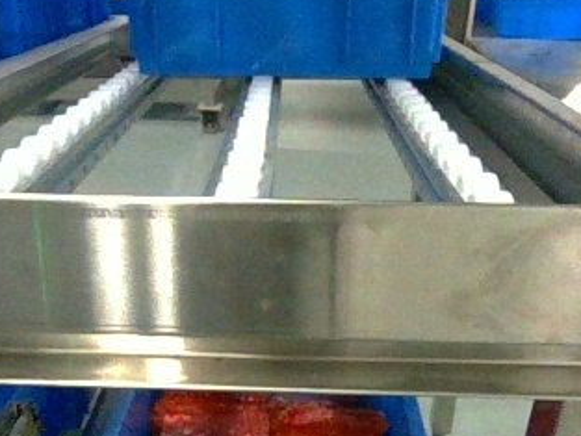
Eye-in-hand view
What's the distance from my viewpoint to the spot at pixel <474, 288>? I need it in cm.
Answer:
33.8 cm, roughly.
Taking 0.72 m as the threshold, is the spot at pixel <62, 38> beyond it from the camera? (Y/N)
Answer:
Y
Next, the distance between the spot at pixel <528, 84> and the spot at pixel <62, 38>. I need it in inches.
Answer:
Approximately 24.3 in.
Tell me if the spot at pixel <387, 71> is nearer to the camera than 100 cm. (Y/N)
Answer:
Y
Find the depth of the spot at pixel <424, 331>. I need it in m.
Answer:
That's 0.347 m.
